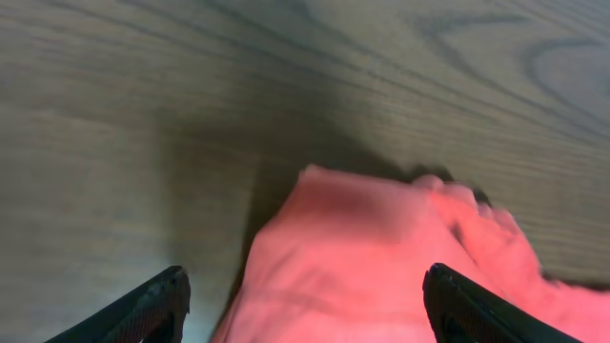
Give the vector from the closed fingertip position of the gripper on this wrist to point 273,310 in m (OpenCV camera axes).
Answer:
(-0.017, 0.039, 0.068)

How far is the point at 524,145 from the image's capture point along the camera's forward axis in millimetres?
236

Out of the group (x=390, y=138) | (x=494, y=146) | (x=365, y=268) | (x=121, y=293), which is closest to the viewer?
(x=121, y=293)

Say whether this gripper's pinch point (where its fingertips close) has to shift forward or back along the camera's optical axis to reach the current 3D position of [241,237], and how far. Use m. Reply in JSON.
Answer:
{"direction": "forward", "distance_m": 0.074}

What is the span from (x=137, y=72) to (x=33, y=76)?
0.046 meters

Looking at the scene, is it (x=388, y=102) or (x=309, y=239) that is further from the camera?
(x=388, y=102)

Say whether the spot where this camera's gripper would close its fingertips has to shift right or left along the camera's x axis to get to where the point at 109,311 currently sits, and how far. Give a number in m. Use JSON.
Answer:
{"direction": "left", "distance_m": 0.041}

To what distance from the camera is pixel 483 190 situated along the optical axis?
22.0cm

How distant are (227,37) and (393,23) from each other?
0.115 m

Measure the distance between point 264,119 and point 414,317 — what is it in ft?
0.493

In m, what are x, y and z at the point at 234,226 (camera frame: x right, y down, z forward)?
(-0.039, 0.030, 0.169)

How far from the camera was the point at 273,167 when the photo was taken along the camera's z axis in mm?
179

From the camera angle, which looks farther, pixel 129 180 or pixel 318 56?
pixel 318 56

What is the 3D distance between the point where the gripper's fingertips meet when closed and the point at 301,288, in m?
0.078

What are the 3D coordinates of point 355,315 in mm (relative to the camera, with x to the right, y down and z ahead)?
(27, 83, 177)

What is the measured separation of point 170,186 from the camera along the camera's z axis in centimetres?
16.2

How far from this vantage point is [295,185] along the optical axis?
0.181 metres

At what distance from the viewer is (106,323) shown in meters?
0.060

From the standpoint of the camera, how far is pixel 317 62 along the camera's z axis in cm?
19.6

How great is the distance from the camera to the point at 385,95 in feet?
0.677

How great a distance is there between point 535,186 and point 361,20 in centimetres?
18.0

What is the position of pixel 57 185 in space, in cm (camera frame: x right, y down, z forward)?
(-12.1, 0.6, 14.8)

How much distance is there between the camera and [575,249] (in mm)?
238

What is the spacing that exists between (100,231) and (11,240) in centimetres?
3.5

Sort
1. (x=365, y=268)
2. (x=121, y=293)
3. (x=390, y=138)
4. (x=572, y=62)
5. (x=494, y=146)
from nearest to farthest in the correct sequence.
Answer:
(x=121, y=293) → (x=365, y=268) → (x=390, y=138) → (x=494, y=146) → (x=572, y=62)

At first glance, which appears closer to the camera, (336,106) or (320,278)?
(320,278)

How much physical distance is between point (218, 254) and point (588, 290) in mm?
277
